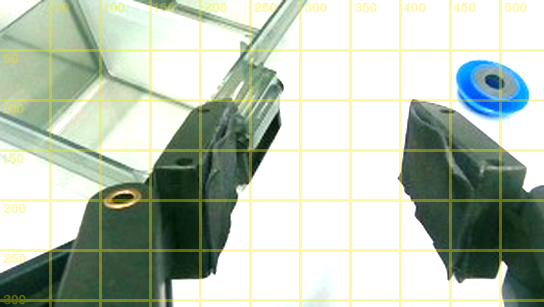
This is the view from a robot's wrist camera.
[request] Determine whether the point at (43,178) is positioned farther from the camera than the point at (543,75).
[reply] nope
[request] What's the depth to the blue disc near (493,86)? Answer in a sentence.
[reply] The blue disc near (493,86) lies at roughly 15.6 cm from the camera.
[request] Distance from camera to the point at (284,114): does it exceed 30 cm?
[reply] nope
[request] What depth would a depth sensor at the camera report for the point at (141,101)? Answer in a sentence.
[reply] The camera is separated from the point at (141,101) by 14.8 cm.
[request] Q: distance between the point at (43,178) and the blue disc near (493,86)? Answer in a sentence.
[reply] distance from the point at (43,178) to the blue disc near (493,86) is roughly 16.9 cm
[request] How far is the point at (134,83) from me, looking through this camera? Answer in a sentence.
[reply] The point at (134,83) is at a depth of 14.9 cm.
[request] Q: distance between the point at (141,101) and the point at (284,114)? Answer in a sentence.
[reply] In the real scene, the point at (141,101) and the point at (284,114) are separated by 5.3 cm, point to point.
